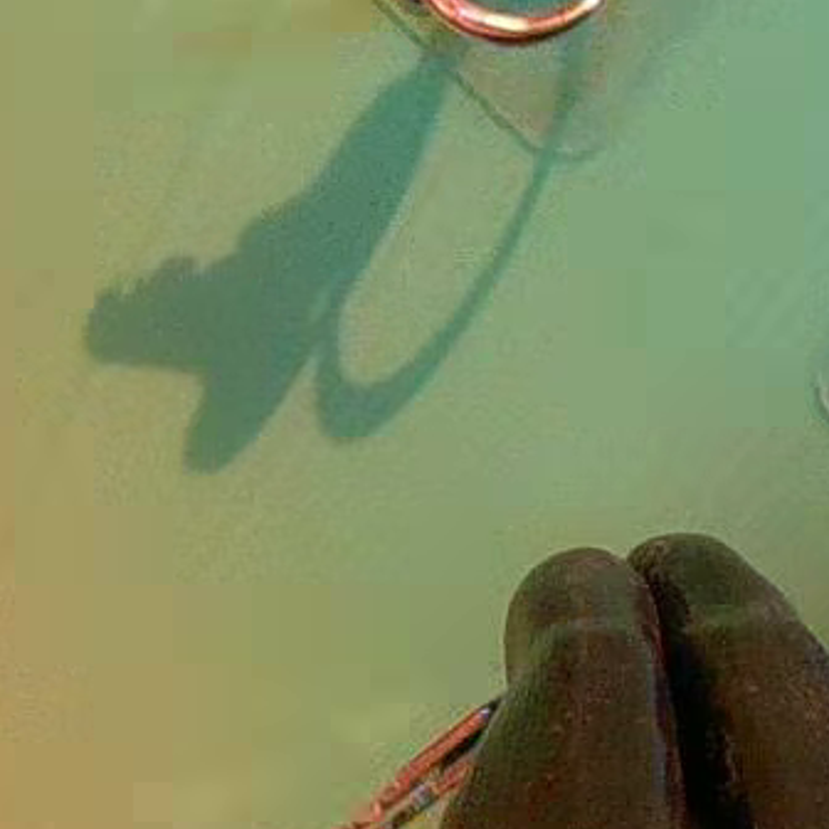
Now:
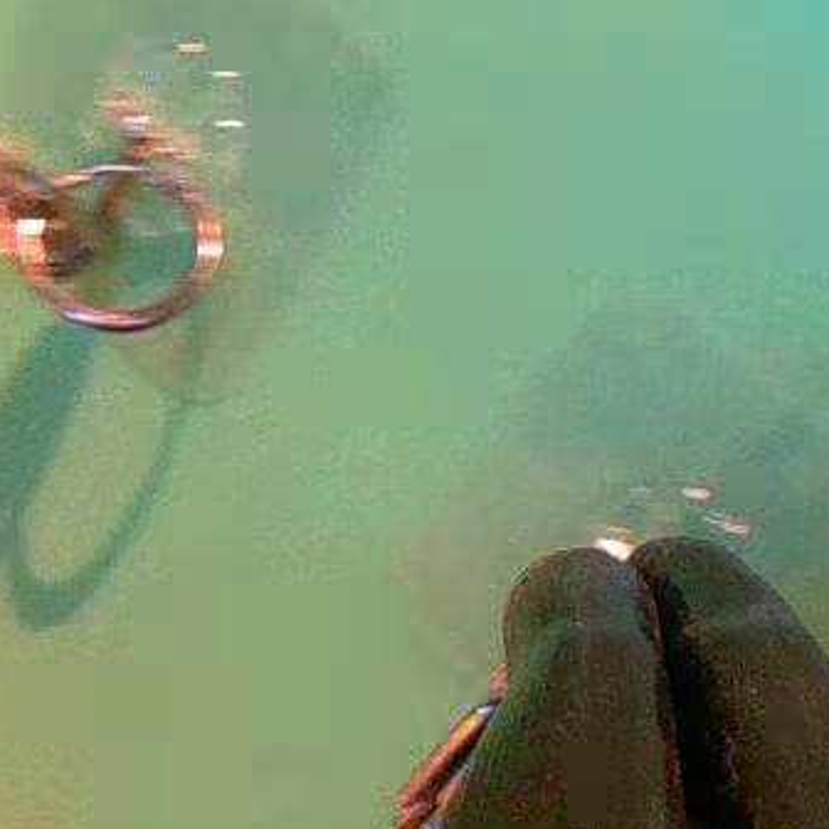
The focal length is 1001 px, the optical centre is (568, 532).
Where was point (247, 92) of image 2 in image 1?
out of view
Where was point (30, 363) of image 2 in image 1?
[363, 128]
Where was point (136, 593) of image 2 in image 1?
[465, 390]
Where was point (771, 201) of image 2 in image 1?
out of view
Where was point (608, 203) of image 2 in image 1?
out of view
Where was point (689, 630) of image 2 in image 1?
on the gripper
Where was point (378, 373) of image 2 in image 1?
[806, 98]
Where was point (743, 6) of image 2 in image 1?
out of view
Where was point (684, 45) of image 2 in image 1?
out of view
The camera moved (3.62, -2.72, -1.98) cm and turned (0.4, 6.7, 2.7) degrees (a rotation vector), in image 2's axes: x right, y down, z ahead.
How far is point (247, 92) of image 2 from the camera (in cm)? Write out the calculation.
In image 1: out of view, so can't triangulate
Depth ≈ 13.1 cm
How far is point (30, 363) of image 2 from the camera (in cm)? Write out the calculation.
In image 1: (363, 128)
Lens distortion: small
With the camera's turn undone = (363, 128) rotated by (-0.4, -6.7, -2.7) degrees = (219, 136)
Shift in y = 136 − 363 = -227 px
Pixels from centre = 136 − 532 = -396 px
Depth = (focal length × move down − pixels from centre × move ahead) / shift = (1001 × (-2.72) − (-396) × (-1.98)) / (-227) = (-2722.72 − 784.08) / (-227) = -3506.8 / (-227) = 15.4 cm
